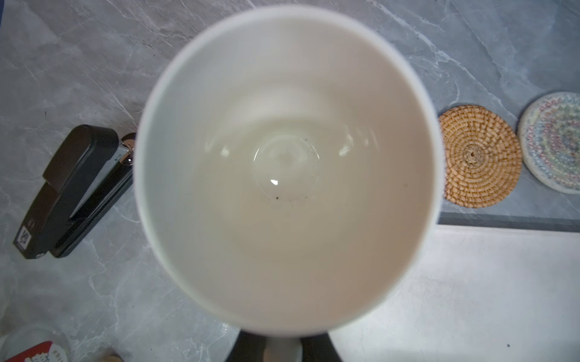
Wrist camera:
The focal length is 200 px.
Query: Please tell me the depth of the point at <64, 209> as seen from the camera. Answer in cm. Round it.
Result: 20 cm
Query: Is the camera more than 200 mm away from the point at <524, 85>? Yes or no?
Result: yes
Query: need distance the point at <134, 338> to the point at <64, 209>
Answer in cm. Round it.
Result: 15 cm
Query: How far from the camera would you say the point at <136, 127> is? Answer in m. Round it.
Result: 0.25 m
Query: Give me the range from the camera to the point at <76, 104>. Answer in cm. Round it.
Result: 25 cm
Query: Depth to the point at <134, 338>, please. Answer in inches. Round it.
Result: 9 in
